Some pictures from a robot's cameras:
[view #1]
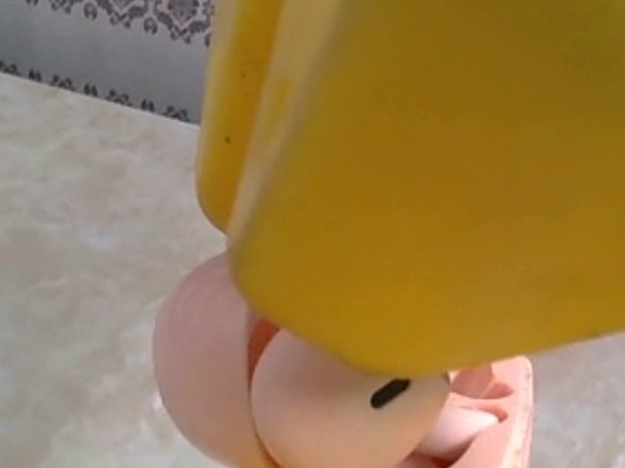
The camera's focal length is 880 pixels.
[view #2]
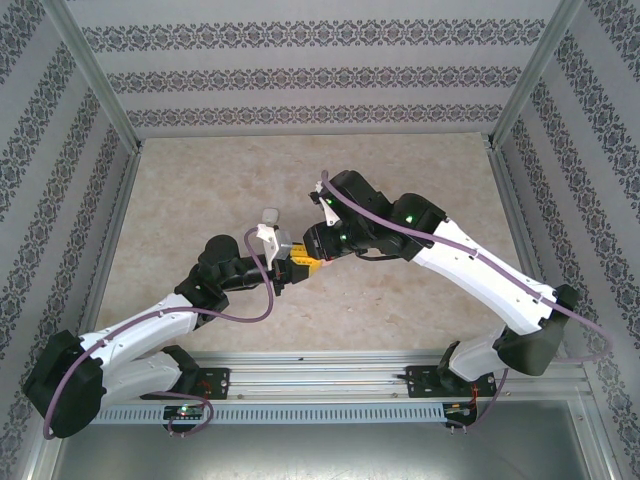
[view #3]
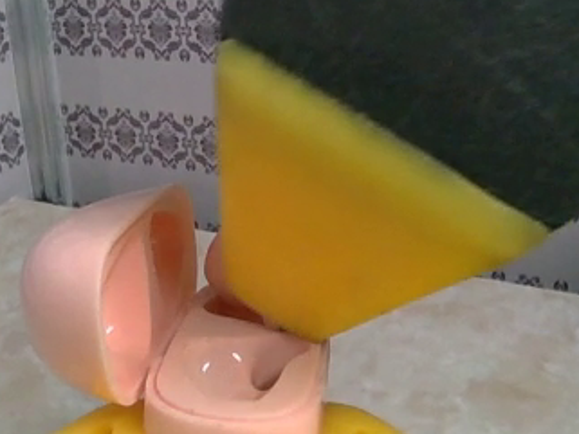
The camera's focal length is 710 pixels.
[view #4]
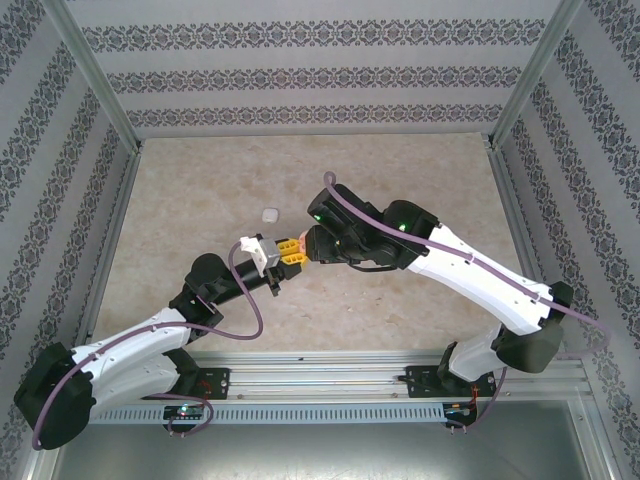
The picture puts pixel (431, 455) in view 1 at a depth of 82 mm.
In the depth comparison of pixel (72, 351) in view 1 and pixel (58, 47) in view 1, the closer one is pixel (72, 351) in view 1.
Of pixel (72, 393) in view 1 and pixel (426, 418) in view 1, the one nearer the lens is pixel (426, 418) in view 1.
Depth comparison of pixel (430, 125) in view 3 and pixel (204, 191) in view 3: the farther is pixel (204, 191) in view 3.
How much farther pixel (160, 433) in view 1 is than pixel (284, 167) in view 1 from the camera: 387 mm.
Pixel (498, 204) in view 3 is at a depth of 64 mm.
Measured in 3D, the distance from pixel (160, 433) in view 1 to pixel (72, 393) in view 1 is 53 mm.
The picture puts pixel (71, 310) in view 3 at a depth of 75 mm.
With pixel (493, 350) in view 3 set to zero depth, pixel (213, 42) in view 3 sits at 197 mm.
